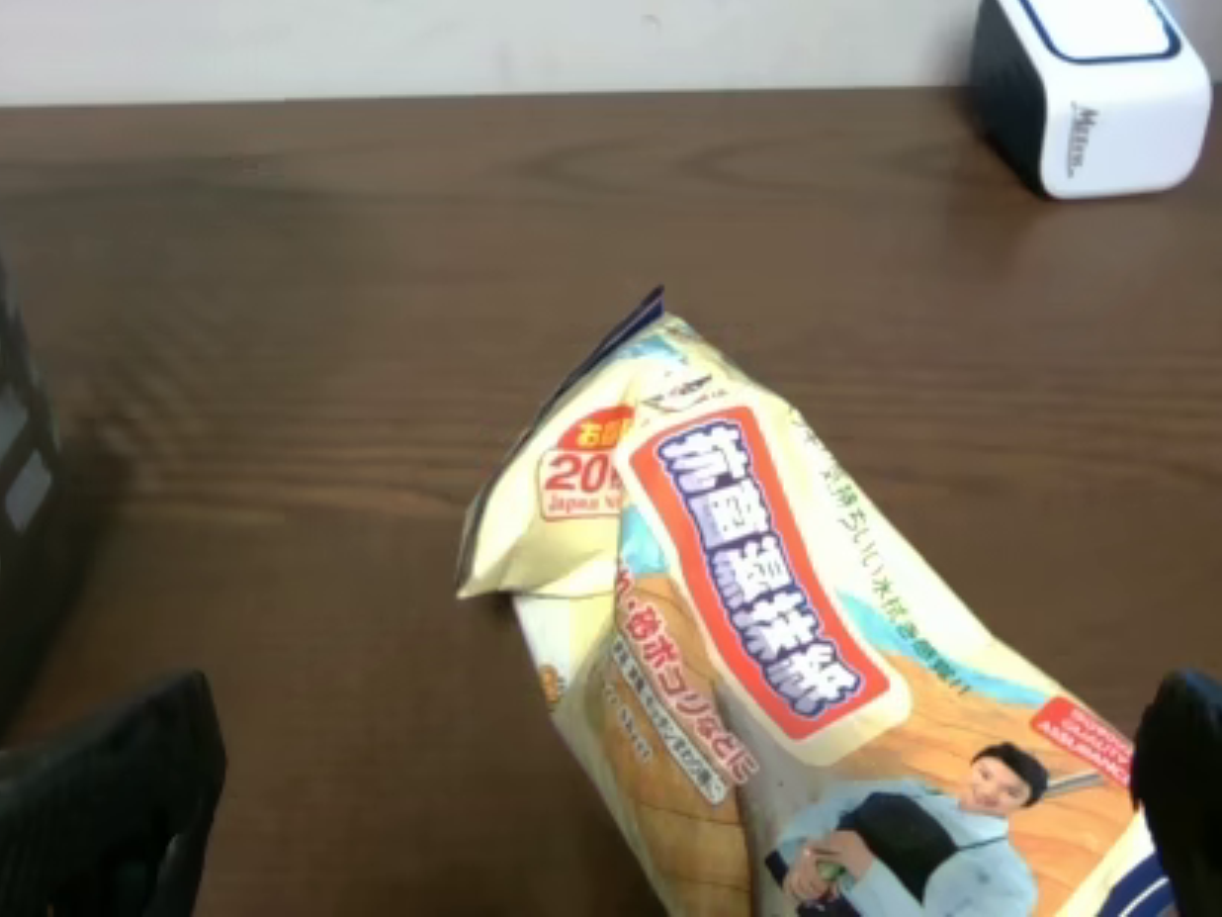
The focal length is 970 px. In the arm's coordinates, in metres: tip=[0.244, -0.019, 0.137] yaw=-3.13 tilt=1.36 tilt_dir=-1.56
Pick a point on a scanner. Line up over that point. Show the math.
Scanner: at (1087, 69)
Spot straight below the gripper: below the picture
Gap right in the picture ≈ 0.193 m
Gap up in the picture ≈ 0.387 m
Picture right, in the arm's axes = (cos(yaw), sin(yaw)) = (cos(-3.13), sin(-3.13)) = (-1.000, -0.012)
Picture up, in the arm's axes = (-sin(yaw), cos(yaw)) = (0.012, -1.000)
Move = gap right * picture right + gap up * picture up = 0.193 * (-1.000, -0.012) + 0.387 * (0.012, -1.000) = (-0.188, -0.389) m
Goal = tip + move = (0.244, -0.019) + (-0.188, -0.389) = (0.056, -0.408) m
Length of the move = sqrt((-0.188)^2 + (-0.389)^2) = 0.432 m
Lined up to begin with (within 0.02 m)? 0.432 >= 0.02, so no
